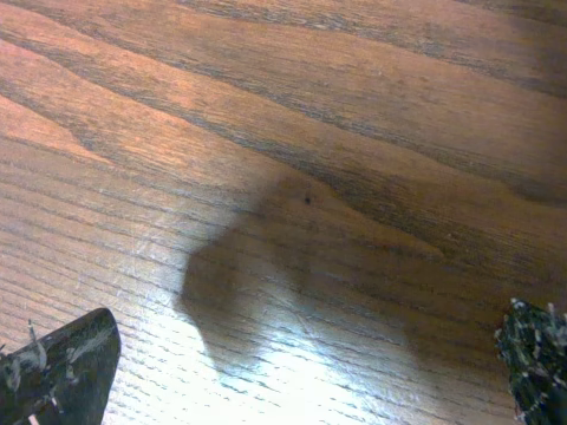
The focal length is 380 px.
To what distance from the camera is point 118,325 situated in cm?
12.3

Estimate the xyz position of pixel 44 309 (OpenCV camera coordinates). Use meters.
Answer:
(-0.080, 0.033, 0.131)

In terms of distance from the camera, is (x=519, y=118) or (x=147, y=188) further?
(x=147, y=188)

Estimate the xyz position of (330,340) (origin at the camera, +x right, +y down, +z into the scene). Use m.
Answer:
(0.013, 0.036, 0.106)

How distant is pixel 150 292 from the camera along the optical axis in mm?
121

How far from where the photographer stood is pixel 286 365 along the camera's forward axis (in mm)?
110

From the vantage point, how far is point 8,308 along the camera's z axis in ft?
0.441

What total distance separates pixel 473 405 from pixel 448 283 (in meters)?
0.032

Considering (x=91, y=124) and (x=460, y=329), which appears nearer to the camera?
(x=460, y=329)

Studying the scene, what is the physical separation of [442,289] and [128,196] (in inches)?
3.79

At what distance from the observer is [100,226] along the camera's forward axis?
124 mm

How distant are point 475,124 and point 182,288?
94mm

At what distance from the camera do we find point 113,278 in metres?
0.124

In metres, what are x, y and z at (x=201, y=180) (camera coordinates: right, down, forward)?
(-0.024, -0.010, 0.115)

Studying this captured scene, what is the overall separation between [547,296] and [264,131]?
8.6cm

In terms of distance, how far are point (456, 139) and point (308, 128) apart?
3.9 cm

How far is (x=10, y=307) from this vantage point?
0.134m

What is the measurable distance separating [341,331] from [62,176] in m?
0.101

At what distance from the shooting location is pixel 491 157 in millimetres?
94

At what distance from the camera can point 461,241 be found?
0.097 metres
